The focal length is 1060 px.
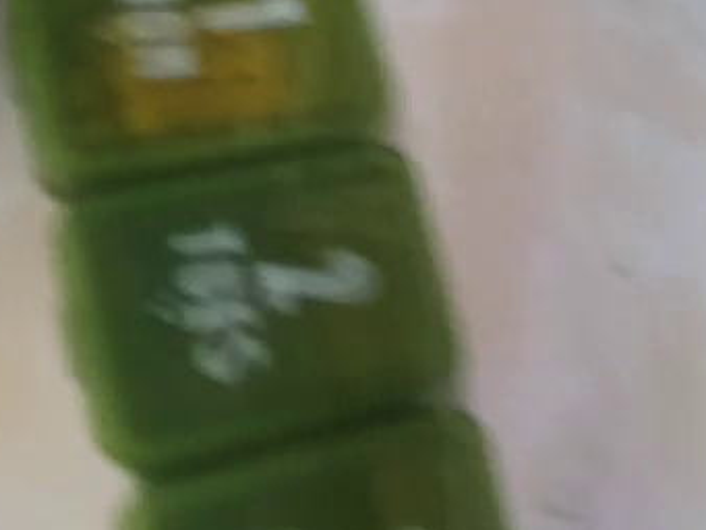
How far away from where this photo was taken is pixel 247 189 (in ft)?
0.350

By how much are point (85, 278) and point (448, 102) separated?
2.68 inches

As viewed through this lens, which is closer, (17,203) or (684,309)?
(17,203)

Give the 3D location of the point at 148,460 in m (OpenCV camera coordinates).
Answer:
(-0.019, 0.019, 0.098)

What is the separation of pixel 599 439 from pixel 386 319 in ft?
0.171

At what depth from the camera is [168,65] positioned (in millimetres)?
106

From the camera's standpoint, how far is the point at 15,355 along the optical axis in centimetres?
11.7

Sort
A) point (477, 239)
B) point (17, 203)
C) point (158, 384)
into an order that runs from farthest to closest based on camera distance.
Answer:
point (477, 239)
point (17, 203)
point (158, 384)

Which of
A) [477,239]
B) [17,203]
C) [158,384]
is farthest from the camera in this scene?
[477,239]

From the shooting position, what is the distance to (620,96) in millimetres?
162

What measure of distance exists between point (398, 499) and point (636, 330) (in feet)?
0.203

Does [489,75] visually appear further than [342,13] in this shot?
Yes

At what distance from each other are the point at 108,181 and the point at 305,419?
31 millimetres

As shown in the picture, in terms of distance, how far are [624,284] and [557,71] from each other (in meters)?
0.033

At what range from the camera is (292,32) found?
0.113 metres

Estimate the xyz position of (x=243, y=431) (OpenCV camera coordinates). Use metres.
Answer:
(-0.011, 0.016, 0.102)

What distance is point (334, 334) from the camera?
0.352 ft

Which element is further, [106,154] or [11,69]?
[11,69]

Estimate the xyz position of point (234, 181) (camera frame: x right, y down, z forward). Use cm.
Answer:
(-1.2, -0.9, 10.6)

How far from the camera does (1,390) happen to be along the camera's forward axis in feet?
0.380

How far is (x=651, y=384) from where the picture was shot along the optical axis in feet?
0.501

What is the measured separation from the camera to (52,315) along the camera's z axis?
12.0 cm

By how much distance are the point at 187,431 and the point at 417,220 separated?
0.112 ft
